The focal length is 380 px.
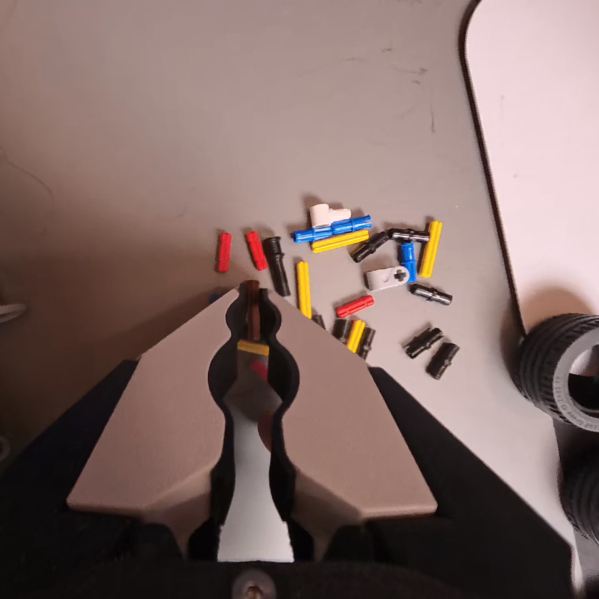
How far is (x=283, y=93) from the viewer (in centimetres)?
16.4

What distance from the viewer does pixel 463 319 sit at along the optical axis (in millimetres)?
171

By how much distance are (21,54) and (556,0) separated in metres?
0.219

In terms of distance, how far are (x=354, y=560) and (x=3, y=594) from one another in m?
0.050

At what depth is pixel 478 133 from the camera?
0.177 metres

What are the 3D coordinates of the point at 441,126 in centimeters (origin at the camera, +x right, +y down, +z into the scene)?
(5.7, -7.2, 17.5)

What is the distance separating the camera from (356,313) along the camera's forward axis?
0.162 metres

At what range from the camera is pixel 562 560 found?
0.167 m

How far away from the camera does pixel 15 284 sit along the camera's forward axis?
14.0 cm

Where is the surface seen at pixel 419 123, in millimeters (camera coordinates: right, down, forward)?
(48, -73, 173)

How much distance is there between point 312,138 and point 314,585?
0.156 m

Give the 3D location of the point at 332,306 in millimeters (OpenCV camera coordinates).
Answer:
(12, 3, 161)

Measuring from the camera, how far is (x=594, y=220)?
0.589 ft

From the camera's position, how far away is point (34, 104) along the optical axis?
0.146 meters

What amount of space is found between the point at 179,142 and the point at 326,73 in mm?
67

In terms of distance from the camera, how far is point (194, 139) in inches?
6.16
